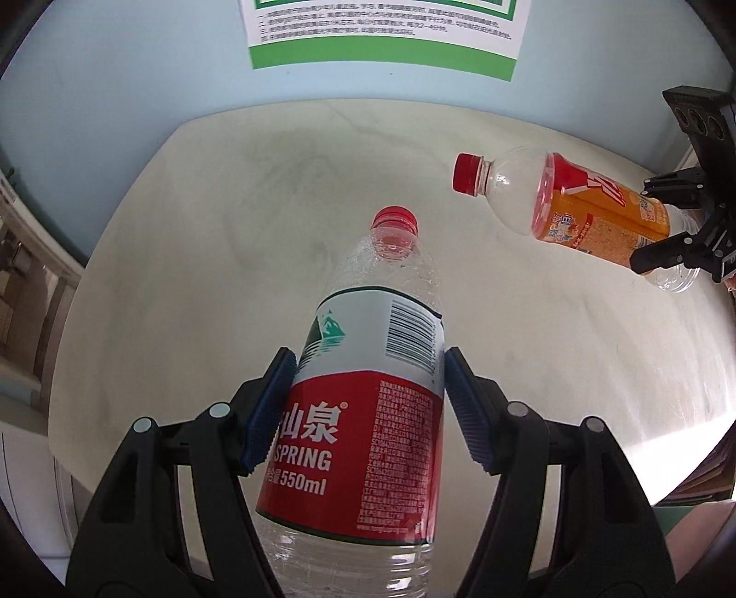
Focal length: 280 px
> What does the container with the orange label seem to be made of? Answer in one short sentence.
It seems to be made of clear plastic.
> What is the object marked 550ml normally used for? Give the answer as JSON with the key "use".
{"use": "holding drinking water"}
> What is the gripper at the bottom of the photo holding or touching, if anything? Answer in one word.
Bottle
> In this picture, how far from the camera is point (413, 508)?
64 mm
